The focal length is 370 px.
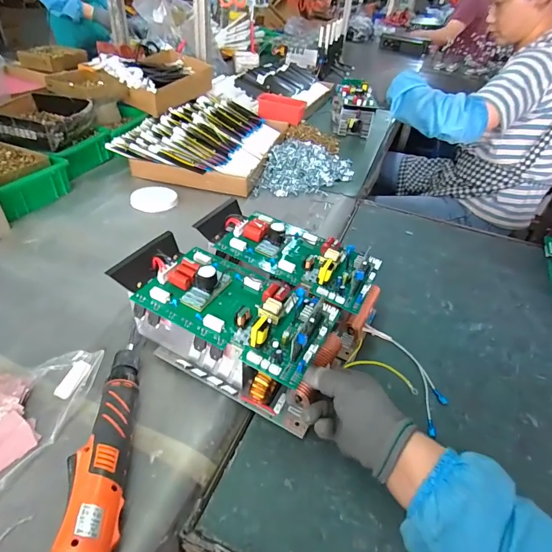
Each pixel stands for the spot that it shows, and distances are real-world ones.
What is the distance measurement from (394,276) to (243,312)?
38.8 centimetres

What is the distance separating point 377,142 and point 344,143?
11.6 cm

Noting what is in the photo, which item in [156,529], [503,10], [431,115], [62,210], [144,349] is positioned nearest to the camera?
[156,529]

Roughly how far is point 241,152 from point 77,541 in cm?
88.9

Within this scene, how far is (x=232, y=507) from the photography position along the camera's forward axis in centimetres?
38.5

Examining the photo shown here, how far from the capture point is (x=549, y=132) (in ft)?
3.630

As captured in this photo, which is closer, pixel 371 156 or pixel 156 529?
pixel 156 529

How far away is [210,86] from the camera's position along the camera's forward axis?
123.6 centimetres

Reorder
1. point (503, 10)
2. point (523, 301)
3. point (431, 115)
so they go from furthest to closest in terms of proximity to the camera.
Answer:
point (503, 10)
point (431, 115)
point (523, 301)

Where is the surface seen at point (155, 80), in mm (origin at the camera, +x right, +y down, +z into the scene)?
(-333, -541, 1036)

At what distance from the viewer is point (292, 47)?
2086 mm

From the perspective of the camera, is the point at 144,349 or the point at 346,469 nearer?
the point at 346,469

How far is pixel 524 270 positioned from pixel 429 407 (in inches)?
18.63

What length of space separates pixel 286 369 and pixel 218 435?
0.413 ft

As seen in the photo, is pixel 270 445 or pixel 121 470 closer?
pixel 121 470

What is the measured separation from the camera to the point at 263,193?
940 mm

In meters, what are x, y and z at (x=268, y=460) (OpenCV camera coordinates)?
(-0.009, 0.211, 0.428)

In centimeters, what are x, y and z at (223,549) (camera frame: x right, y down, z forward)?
(-5.0, 26.2, 35.8)

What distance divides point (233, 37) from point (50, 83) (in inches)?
68.47

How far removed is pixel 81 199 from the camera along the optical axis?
839mm

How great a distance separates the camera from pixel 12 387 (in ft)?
1.466

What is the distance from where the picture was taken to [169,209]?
82.5cm

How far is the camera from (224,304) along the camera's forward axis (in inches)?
18.01
